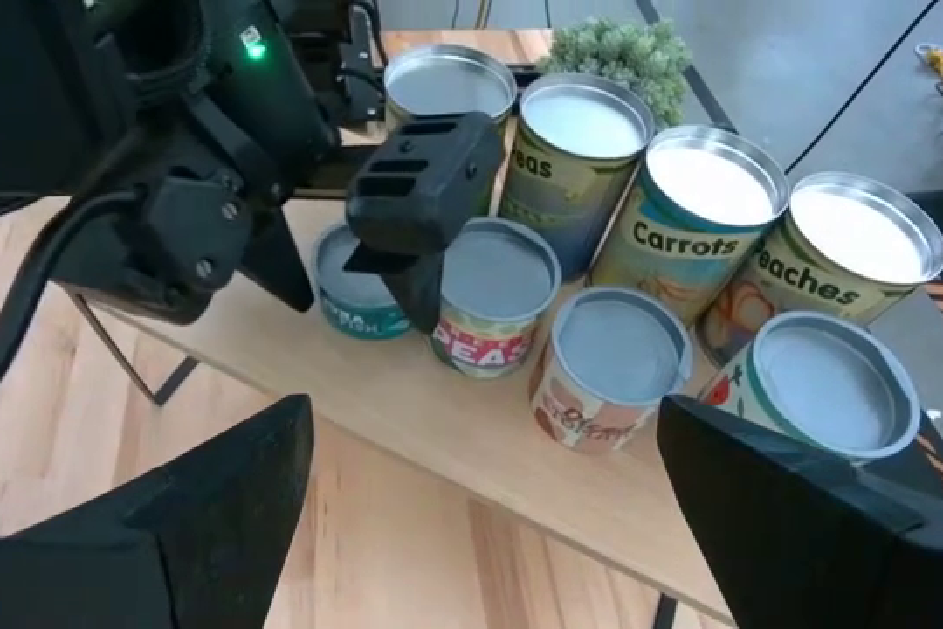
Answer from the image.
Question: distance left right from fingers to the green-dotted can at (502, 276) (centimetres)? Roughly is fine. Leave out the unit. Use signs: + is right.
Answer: 2

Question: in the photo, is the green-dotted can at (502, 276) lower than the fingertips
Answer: nope

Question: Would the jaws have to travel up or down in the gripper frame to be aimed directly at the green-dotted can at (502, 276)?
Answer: down

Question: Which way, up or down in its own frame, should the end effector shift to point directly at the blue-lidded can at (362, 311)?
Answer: down

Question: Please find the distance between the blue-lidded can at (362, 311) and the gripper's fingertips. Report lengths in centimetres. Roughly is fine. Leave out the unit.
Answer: 19

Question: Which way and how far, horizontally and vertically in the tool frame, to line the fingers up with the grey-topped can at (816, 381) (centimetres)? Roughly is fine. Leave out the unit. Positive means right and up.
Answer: 14, -5

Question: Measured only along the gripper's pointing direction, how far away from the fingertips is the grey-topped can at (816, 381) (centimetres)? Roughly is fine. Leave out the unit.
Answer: 11

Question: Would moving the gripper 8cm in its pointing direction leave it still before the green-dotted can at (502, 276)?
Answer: yep

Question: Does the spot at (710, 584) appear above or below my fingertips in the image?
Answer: below

